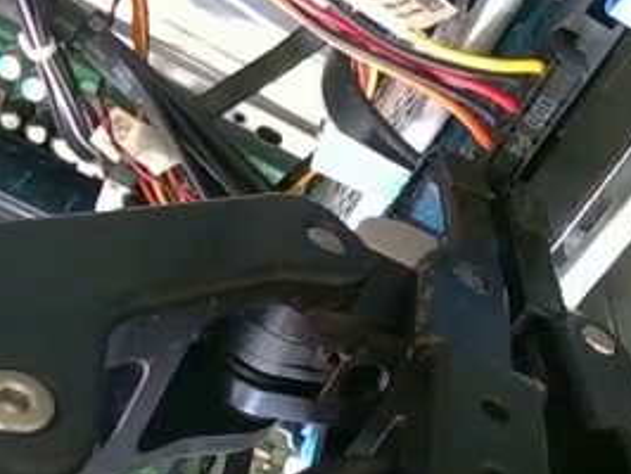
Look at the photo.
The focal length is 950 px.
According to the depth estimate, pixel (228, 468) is 32 cm from the camera.
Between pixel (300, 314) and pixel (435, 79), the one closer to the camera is pixel (300, 314).
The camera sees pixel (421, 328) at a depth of 11 cm.
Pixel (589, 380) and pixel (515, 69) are 6 cm apart.
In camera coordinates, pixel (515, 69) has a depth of 15 cm.
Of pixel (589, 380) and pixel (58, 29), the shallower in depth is pixel (589, 380).
